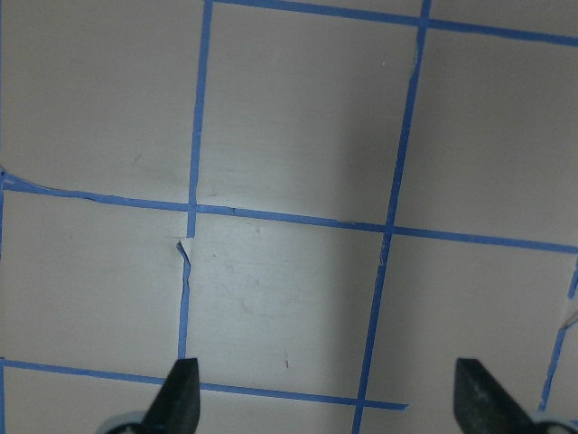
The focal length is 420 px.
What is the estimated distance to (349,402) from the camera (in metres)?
0.56

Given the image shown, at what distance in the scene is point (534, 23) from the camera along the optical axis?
464 millimetres

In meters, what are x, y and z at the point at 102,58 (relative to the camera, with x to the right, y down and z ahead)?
(-0.217, -0.184, 0.481)

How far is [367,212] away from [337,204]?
37 millimetres

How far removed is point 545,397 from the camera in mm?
555

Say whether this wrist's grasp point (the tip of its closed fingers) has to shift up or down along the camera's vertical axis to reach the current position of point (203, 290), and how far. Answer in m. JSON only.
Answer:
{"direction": "down", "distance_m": 0.034}

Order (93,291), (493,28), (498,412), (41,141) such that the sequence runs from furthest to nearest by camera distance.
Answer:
(93,291)
(41,141)
(493,28)
(498,412)

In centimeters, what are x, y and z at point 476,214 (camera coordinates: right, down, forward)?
(22.4, -0.5, 50.8)

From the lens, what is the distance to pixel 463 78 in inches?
18.79

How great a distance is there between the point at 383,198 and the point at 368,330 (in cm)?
17.3

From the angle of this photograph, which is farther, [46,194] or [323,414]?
[323,414]

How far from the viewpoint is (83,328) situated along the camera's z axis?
547 mm

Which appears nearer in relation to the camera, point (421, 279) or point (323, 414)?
point (421, 279)

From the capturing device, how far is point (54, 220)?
1.703 ft

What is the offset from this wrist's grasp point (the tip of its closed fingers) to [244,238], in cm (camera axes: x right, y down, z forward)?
(-7.1, -3.3, 35.9)

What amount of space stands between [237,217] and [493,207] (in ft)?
1.02

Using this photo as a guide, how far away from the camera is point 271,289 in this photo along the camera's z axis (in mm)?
532

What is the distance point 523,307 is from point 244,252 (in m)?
0.36

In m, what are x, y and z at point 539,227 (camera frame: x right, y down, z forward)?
(0.303, 0.011, 0.510)

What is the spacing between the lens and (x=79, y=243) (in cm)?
52.4

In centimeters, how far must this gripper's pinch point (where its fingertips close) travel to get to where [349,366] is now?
41.9

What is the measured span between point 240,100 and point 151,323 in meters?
0.30

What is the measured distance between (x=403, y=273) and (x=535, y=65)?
282mm

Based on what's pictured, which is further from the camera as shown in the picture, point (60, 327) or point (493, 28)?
point (60, 327)

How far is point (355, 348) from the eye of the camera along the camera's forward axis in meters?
0.55

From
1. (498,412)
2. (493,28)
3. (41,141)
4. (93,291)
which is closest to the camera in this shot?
(498,412)

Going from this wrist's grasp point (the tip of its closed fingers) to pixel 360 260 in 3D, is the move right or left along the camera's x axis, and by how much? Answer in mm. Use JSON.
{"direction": "right", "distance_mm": 74}
